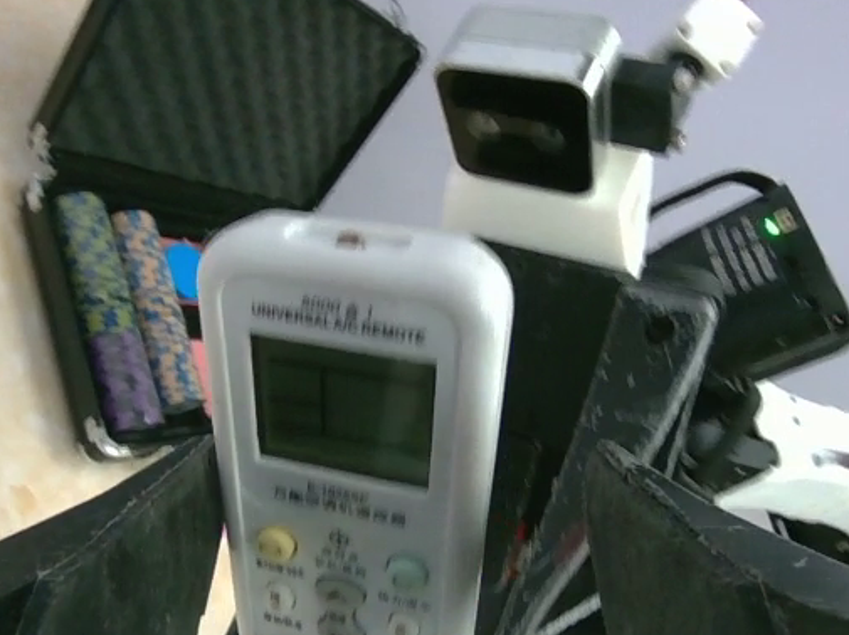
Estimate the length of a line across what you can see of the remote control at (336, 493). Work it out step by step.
Actual size ≈ 4.7 cm
Edges: (222, 480), (485, 511)
Size in the image = √((485 − 222)² + (511 − 480)²) = 265 px
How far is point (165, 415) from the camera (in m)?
0.515
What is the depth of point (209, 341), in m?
0.117
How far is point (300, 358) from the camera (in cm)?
11.3
